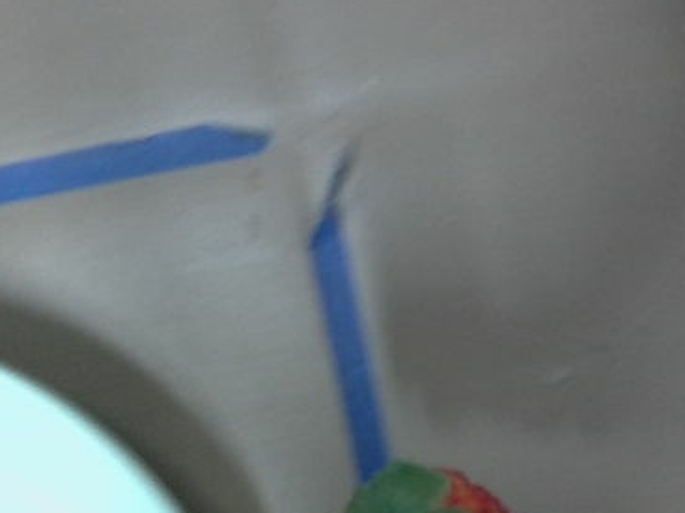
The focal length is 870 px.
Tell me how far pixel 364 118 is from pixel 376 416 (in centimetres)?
7.5

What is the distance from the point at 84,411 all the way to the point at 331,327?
7.0cm

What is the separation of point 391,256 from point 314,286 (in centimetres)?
2.1

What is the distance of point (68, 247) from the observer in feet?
0.73

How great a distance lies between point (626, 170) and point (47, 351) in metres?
0.15

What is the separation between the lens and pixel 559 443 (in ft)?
0.71

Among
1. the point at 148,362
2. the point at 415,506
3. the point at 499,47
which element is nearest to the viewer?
the point at 415,506

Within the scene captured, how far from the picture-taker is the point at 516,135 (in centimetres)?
20.6

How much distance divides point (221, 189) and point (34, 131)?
0.05 m

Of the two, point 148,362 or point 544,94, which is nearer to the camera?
point 544,94

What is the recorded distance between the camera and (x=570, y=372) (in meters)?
0.21

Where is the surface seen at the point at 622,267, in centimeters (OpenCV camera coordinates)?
(6.7, 0.3, 20.9)

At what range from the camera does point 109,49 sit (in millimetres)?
212

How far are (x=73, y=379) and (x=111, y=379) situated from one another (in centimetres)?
1.0

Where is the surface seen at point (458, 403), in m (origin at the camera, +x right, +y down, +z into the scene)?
(0.029, 0.037, 0.219)

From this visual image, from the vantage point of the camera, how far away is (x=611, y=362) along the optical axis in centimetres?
21.3

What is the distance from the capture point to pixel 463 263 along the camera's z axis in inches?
8.36

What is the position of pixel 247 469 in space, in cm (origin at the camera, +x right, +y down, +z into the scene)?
(-2.5, 5.6, 22.8)

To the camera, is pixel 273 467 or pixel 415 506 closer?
pixel 415 506

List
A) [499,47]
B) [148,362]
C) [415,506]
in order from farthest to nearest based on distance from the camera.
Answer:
[148,362]
[499,47]
[415,506]

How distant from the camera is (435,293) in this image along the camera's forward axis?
0.703 feet

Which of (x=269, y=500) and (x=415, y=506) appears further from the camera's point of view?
(x=269, y=500)

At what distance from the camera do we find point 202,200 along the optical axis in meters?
0.22
